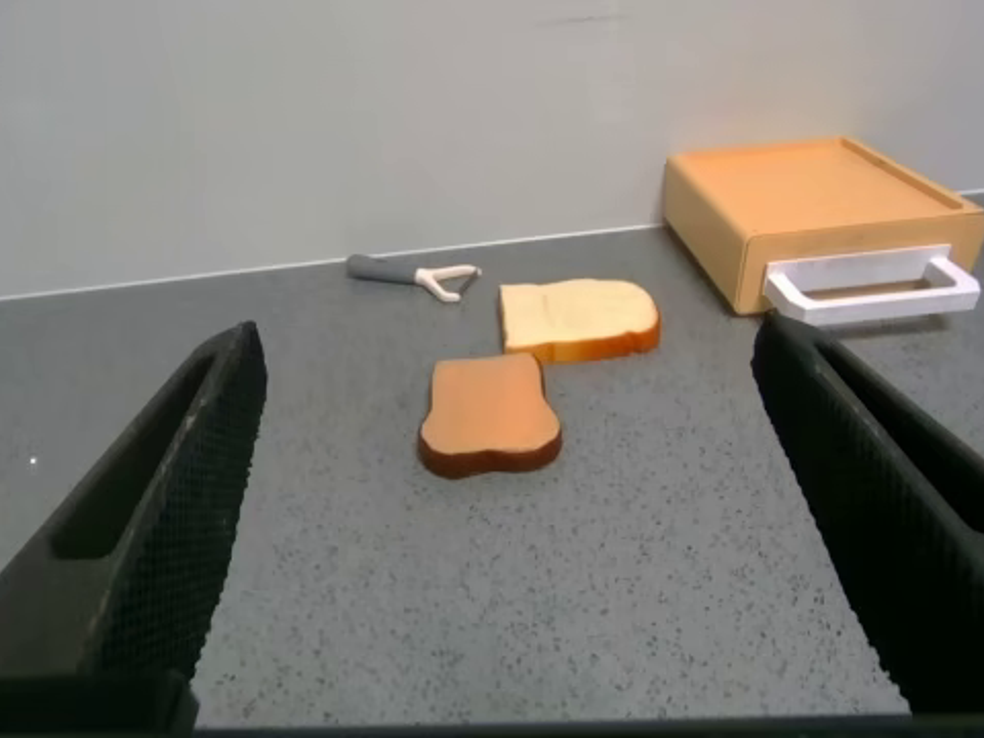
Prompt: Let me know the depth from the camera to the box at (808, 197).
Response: 58.7 cm.

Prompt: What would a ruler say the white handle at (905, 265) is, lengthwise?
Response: 15.3 cm.

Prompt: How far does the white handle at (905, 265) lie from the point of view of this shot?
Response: 53.6 cm.

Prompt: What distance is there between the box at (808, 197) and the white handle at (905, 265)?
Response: 9.9 cm.

